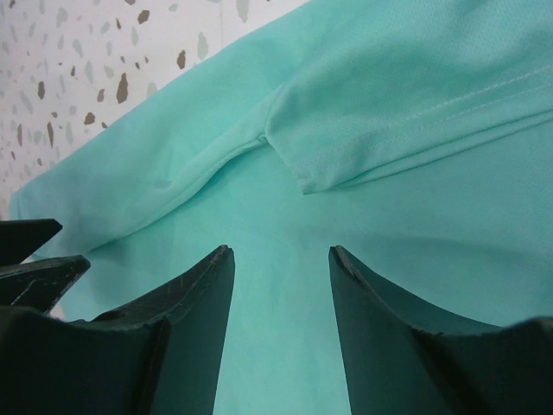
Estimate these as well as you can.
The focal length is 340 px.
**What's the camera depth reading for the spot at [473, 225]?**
15.9 cm

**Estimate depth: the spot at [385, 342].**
7.1 cm

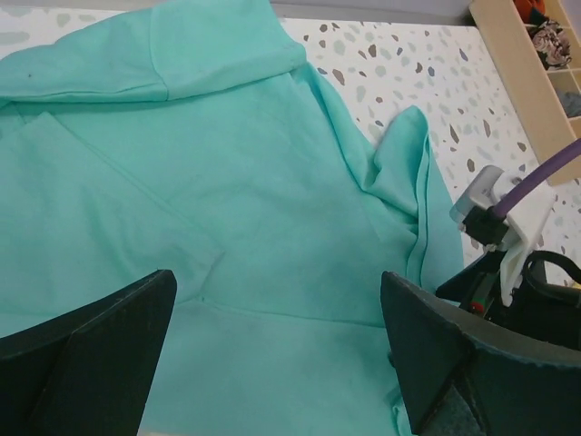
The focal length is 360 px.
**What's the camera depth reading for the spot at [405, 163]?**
39.4 cm

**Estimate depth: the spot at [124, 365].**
10.4 cm

